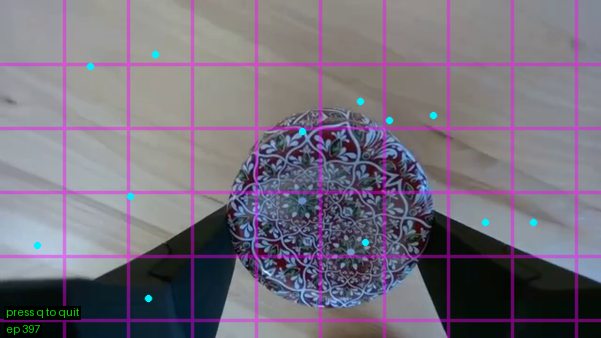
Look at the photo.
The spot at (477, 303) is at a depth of 0.07 meters.
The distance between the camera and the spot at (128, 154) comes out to 0.13 meters.
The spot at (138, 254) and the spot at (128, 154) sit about 0.05 meters from each other.
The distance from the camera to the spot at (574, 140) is 0.12 meters.
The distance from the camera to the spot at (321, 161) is 0.09 meters.
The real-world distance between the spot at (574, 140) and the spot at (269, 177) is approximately 0.12 meters.
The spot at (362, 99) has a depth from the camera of 0.12 meters.
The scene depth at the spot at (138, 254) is 0.15 meters.
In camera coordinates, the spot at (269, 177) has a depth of 0.09 meters.
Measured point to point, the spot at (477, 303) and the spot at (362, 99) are 0.08 meters apart.
